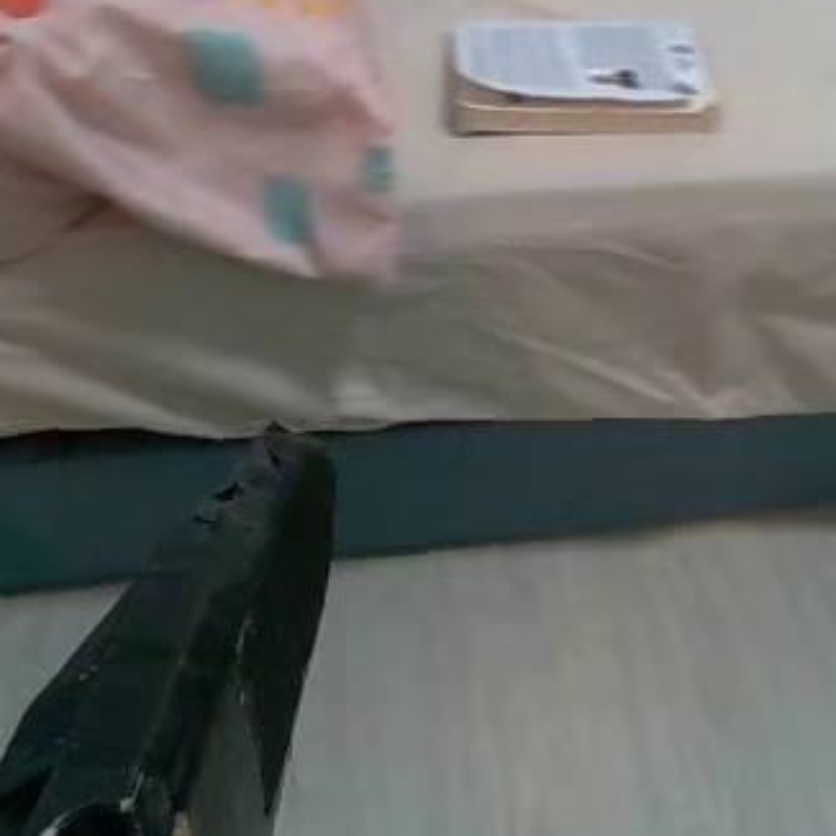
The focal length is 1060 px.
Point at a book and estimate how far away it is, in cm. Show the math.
Pixel: (519, 75)
Opposite edges: (450, 78), (709, 78)
Apparent span = 709 - 450 = 259 px
Real span ≈ 19.4 cm
Depth = focal length · real span / apparent span = 1060 · 19.4 / 259 = 79.4 cm
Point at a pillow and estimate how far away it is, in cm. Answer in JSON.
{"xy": [103, 16], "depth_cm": 61.4}
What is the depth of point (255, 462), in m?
0.10
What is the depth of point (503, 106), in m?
0.77
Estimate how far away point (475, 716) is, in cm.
91.1
